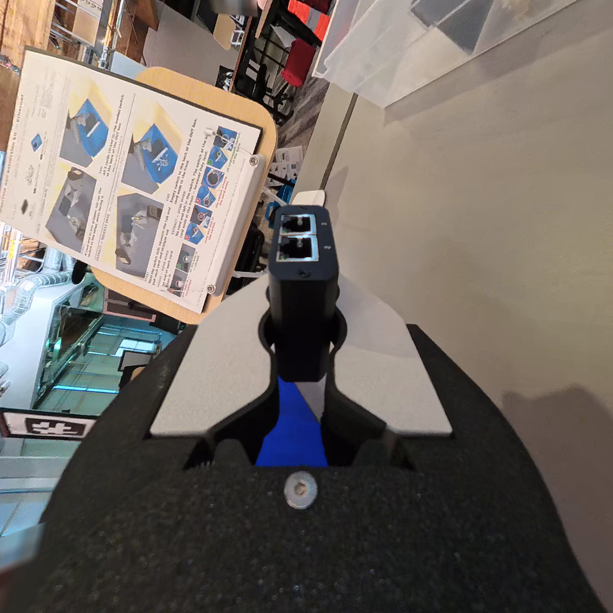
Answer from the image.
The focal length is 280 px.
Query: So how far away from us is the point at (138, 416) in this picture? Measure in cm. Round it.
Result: ~7 cm
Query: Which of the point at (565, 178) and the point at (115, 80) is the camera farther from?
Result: the point at (115, 80)
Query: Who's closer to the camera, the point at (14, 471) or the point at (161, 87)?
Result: the point at (161, 87)
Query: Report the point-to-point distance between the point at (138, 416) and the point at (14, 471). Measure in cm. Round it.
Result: ~736 cm
